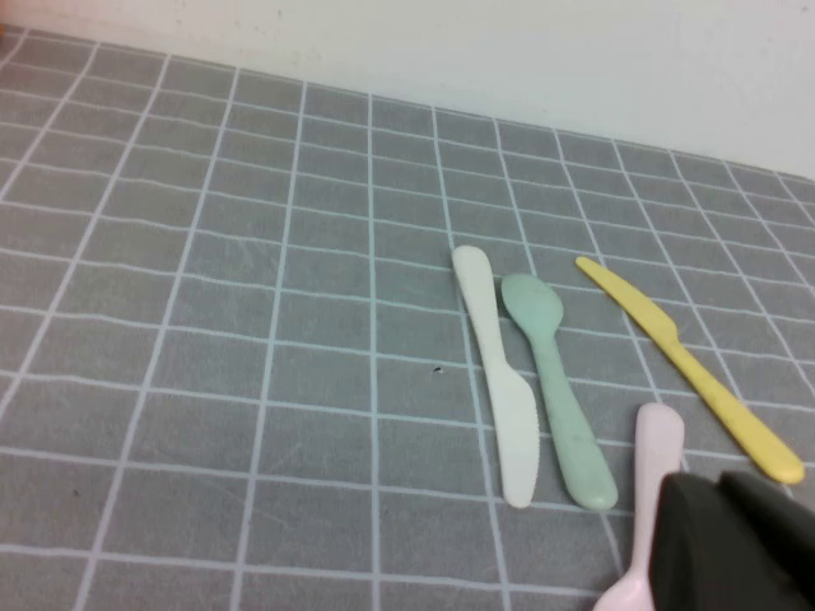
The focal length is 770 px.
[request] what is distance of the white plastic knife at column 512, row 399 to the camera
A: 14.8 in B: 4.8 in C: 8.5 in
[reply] A: 14.8 in
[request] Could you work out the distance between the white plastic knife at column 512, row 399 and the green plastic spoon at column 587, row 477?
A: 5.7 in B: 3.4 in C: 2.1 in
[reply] C: 2.1 in
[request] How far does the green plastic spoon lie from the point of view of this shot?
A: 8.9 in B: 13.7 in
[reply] B: 13.7 in
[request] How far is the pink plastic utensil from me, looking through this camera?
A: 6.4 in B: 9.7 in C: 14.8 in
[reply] C: 14.8 in
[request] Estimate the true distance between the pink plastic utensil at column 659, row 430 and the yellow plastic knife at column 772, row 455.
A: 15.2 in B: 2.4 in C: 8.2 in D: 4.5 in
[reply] B: 2.4 in
